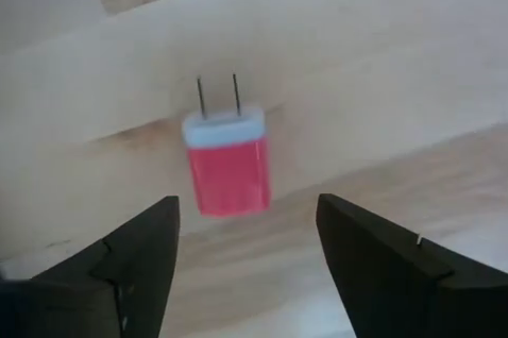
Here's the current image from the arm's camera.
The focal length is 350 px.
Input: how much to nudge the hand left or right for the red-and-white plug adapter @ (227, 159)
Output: left by 8 millimeters
